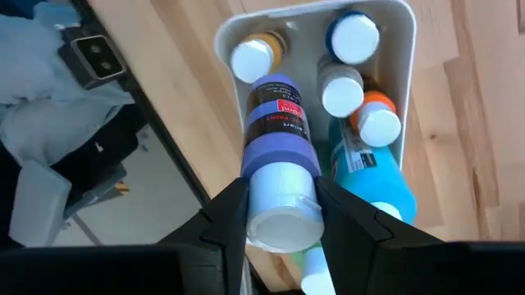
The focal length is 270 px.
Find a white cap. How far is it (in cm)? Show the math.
Pixel: (285, 224)
Edges: (285, 162), (285, 252)
Size in pixels = 252 − 162 = 90 px
True size ≈ 3.2 cm
Distance = focal length × true size / size in pixels = 270 × 3.2 / 90 = 9.6 cm
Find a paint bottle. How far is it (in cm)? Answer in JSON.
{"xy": [256, 58], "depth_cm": 17.6}
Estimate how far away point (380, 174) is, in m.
0.17
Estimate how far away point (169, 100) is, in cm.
31.9
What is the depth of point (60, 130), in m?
0.60
